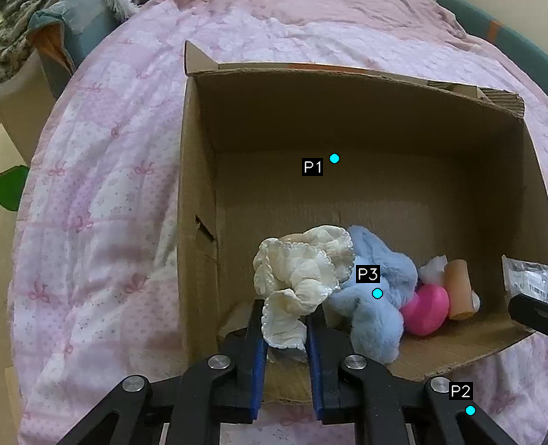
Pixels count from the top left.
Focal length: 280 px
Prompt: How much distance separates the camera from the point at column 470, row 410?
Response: 1.9 inches

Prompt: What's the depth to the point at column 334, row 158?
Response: 10.1 inches

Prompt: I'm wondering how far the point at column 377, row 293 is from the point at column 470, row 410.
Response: 4.0 inches

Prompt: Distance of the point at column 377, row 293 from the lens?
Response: 5.9 inches

